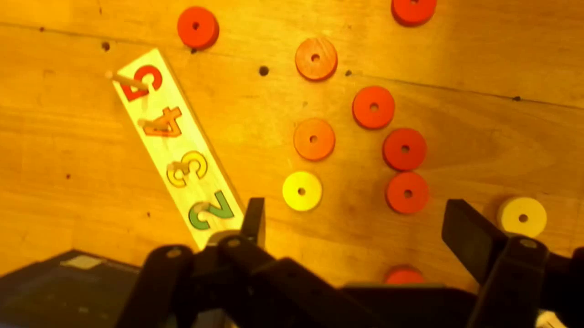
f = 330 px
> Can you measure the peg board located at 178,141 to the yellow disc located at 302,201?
12.8 cm
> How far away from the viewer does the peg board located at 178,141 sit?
31.0 cm
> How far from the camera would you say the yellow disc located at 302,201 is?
30.2 cm
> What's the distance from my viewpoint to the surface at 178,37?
31.6 cm
